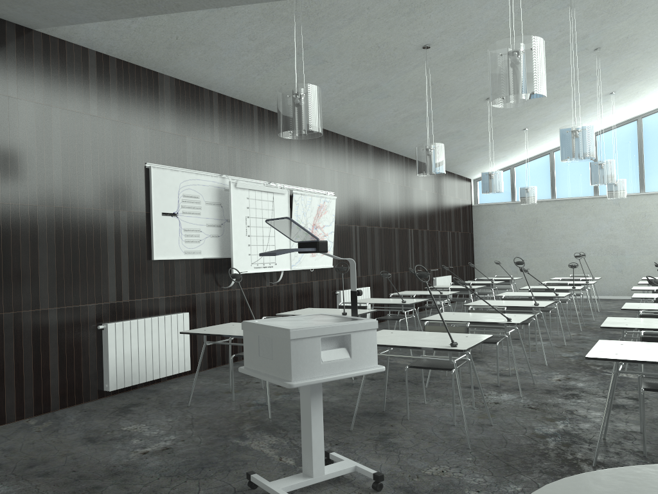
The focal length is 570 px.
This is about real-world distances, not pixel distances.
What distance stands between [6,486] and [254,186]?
432 centimetres

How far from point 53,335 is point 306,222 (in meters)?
4.00

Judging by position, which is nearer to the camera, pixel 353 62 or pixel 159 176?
pixel 159 176

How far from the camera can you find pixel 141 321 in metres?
5.60

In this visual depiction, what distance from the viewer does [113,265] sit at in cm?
543

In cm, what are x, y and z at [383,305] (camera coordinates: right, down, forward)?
(101, 109, 1056)

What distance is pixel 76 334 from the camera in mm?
5071

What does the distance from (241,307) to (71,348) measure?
7.68ft

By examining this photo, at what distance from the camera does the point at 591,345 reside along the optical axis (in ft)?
24.3

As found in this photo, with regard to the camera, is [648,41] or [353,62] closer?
[353,62]

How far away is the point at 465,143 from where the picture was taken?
12.0 m

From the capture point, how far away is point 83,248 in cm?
516

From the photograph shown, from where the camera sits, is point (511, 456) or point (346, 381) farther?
point (346, 381)

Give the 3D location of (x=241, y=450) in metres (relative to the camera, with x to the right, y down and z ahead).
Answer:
(-0.58, 1.36, 3.81)

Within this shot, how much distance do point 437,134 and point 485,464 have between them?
8.28 metres

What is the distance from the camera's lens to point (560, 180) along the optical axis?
14808 mm

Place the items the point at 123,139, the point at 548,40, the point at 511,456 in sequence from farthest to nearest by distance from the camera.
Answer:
the point at 548,40
the point at 123,139
the point at 511,456

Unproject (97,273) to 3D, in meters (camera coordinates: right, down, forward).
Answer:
(-2.14, 0.25, 5.28)

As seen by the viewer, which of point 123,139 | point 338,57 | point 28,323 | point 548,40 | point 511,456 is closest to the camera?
point 511,456

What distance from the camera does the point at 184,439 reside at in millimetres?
4075

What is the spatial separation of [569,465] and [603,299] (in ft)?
38.5

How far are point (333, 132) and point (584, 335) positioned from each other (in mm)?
4894

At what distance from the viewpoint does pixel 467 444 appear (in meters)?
3.80
